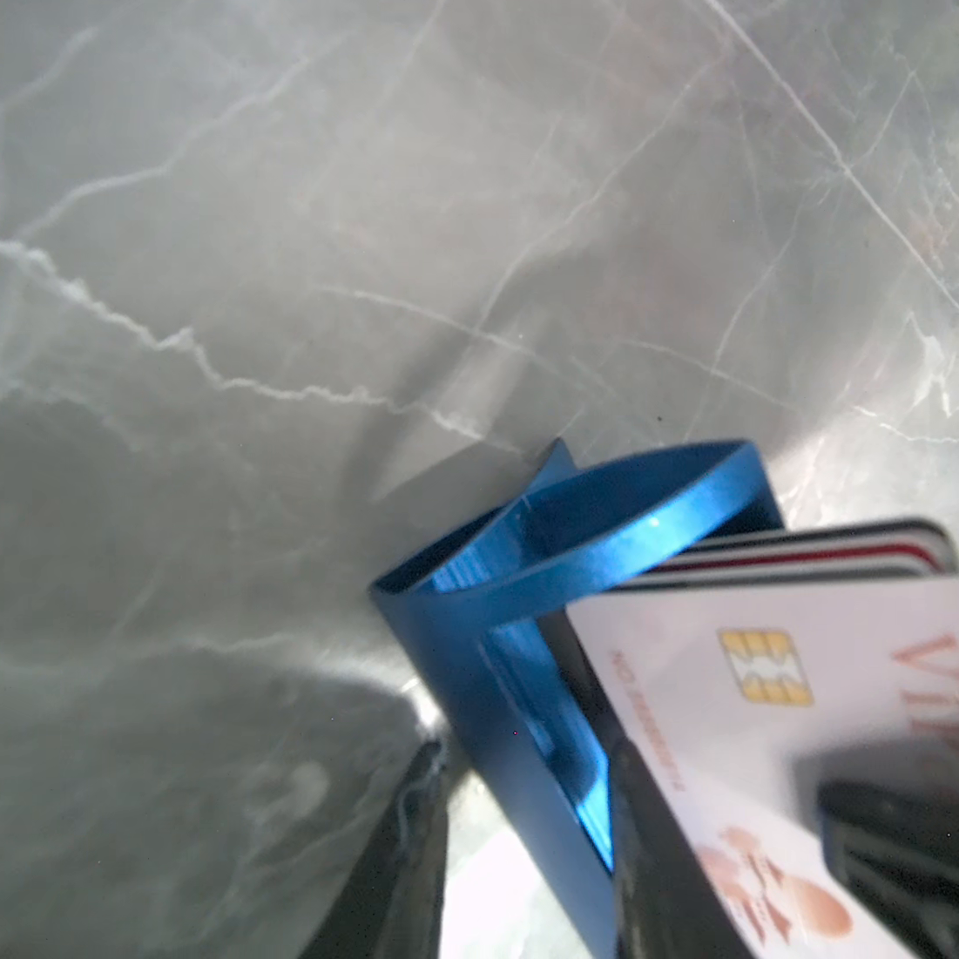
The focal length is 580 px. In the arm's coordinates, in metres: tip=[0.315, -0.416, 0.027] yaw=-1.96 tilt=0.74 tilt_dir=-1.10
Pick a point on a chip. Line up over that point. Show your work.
Chip: at (761, 667)
Where the gripper would land: (542, 766)
Gap right in the image ≈ 0.014 m
Gap up in the image ≈ 0.021 m
Image right, in the arm's axes = (cos(yaw), sin(yaw)) = (cos(-1.96), sin(-1.96)) = (-0.379, -0.925)
Image up, in the arm's axes = (-sin(yaw), cos(yaw)) = (0.925, -0.379)
Move = gap right × image right + gap up × image up = 0.014 × (-0.379, -0.925) + 0.021 × (0.925, -0.379) = (0.014, -0.021) m
Goal = tip + move = (0.315, -0.416) + (0.014, -0.021) = (0.329, -0.437) m
Distance to move = √(0.014² + (-0.021)²) = 0.025 m
Lined up already (within 0.02 m)? 0.025 ≥ 0.02, so no
